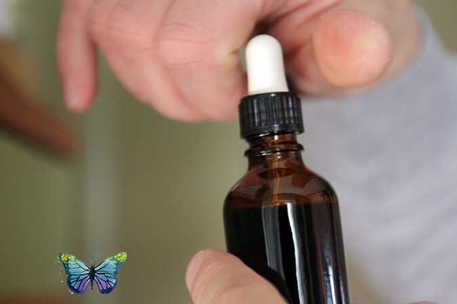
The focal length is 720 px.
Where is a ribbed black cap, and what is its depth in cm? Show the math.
Location: (270, 114)
Opposite edges: (239, 117), (300, 110)
Apparent span = √((300 - 239)² + (117 - 110)²) = 61 px
True span ≈ 2.1 cm
Depth = focal length × true span / apparent span = 720 × 2.1 / 61 = 24.8 cm
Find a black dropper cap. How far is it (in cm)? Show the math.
Location: (268, 93)
Opposite edges: (261, 34), (272, 131)
Apparent span = √((272 - 261)² + (131 - 34)²) = 98 px
True span ≈ 3.4 cm
Depth = focal length × true span / apparent span = 720 × 3.4 / 98 = 25.0 cm
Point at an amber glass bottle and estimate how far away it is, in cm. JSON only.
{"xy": [289, 216], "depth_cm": 23.2}
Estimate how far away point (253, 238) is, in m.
0.234
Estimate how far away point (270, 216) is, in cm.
23.2
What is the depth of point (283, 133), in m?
0.252
